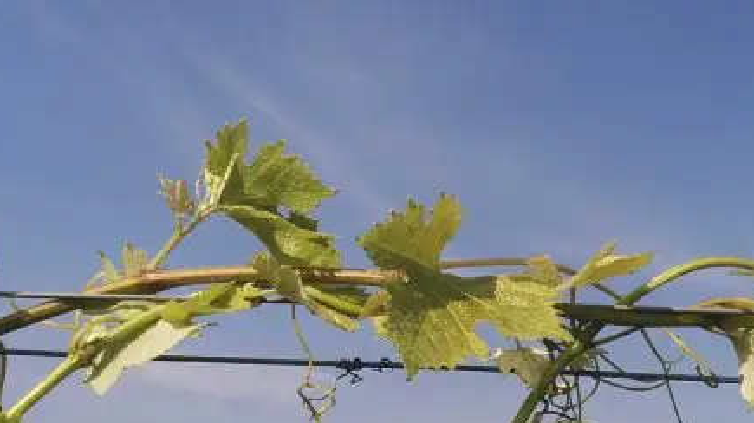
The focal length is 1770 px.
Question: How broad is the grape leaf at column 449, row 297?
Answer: 8.7 cm.

